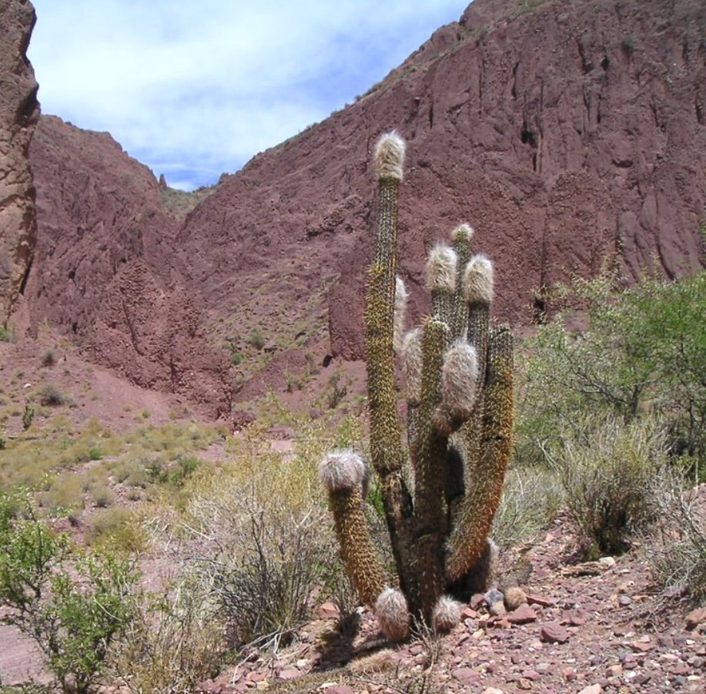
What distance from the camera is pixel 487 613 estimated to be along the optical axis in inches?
256

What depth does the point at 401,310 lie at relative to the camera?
836cm

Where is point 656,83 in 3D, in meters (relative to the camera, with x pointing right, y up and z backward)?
(14.72, 12.78, -40.47)

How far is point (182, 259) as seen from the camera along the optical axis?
61469mm

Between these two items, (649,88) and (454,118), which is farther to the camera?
(454,118)

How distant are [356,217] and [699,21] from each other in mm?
22986

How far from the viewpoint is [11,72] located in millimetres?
28312

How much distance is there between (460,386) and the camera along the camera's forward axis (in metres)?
6.35

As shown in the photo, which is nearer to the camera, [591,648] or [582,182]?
[591,648]

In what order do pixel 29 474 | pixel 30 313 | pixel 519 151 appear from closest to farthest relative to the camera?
1. pixel 29 474
2. pixel 30 313
3. pixel 519 151

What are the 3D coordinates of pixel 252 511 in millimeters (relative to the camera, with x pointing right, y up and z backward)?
(-945, -1548, -7871)

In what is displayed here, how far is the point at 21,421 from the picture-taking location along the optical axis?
20797 mm

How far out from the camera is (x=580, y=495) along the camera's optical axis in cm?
797

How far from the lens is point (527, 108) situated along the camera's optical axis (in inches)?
1766

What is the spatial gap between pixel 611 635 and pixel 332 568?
3309mm

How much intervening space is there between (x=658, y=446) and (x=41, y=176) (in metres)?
54.4

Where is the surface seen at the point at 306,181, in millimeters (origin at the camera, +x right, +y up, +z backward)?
(-3427, 12078, -60844)

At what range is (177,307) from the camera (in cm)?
2542

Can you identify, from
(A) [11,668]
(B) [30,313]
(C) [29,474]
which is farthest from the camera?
(B) [30,313]

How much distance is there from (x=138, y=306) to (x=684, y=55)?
30485 mm

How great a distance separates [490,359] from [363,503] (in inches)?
64.3

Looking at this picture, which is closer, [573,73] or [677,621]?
[677,621]

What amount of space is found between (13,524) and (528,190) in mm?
31119
